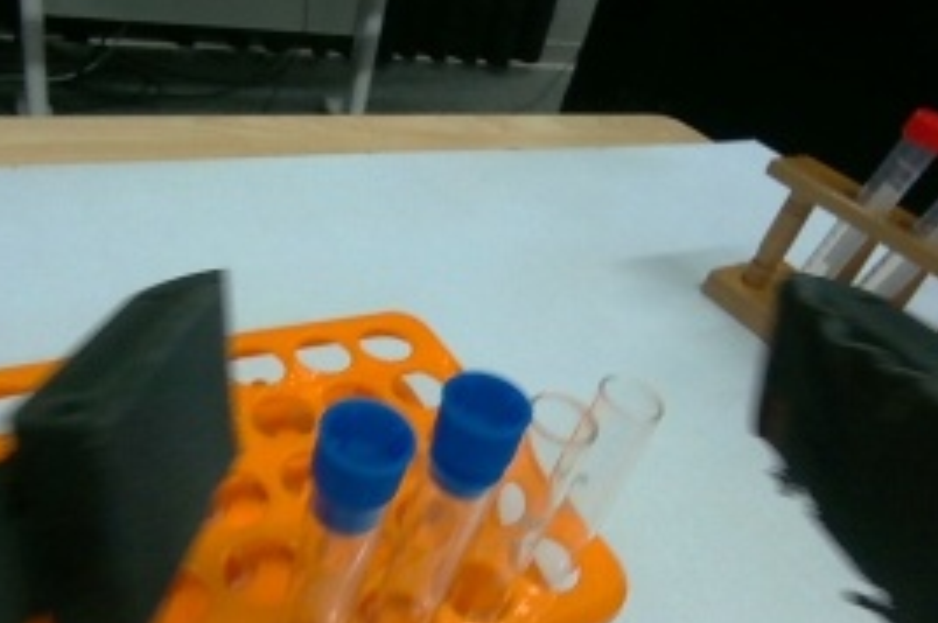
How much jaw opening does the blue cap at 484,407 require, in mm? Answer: 14
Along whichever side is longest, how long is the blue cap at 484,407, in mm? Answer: 21
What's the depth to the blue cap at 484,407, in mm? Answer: 136
